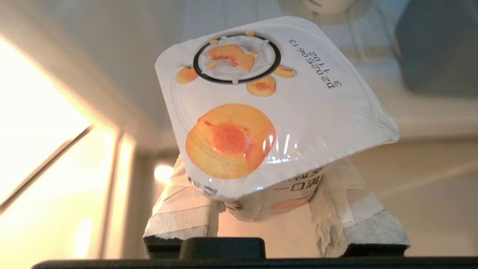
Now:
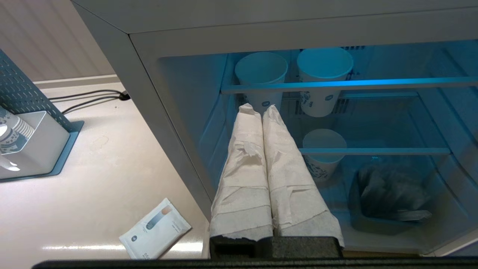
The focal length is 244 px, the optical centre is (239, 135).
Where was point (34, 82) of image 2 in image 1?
out of view
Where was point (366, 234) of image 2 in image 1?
[434, 96]
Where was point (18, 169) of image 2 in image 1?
out of view
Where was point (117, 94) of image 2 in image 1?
out of view
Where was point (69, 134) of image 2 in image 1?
out of view
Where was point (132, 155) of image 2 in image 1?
out of view
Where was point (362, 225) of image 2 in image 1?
[446, 63]
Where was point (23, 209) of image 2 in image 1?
out of view
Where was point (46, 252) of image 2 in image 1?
out of view
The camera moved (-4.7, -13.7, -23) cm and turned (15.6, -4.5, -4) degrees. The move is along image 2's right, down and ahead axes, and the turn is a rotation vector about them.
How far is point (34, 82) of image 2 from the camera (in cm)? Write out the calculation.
Match in image 1: out of view, so can't triangulate
Depth by eye ≈ 90.4 cm
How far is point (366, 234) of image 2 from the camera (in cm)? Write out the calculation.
Match in image 1: (434, 96)
Lens distortion: small
Corrected for the turn = (434, 96) rotated by (-15.6, 4.5, 4) degrees = (468, 178)
Shift in x = 468 − 366 = 102 px
Pixels from centre = 468 − 239 = 229 px
Depth = (focal length × move right − pixels from centre × move ahead) / shift = (244 × (-4.7) − 229 × (-23)) / 102 = (-1146.8 − (-5267)) / 102 = 4120.2 / 102 = 40.4 cm
